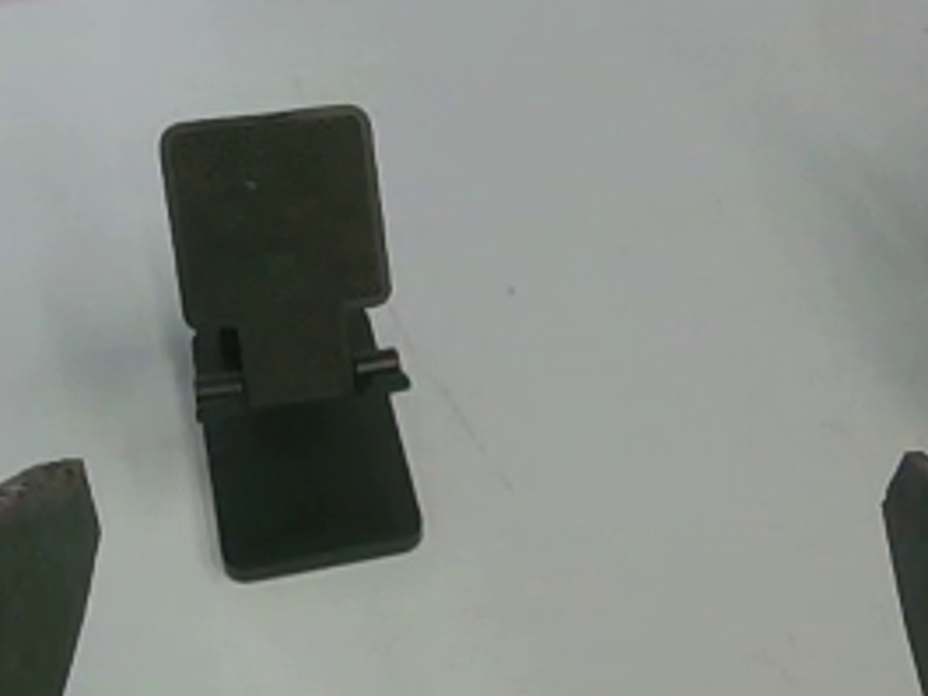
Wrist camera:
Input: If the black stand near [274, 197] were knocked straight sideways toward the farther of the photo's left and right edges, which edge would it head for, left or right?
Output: right
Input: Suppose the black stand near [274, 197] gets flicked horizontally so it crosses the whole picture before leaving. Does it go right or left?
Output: right
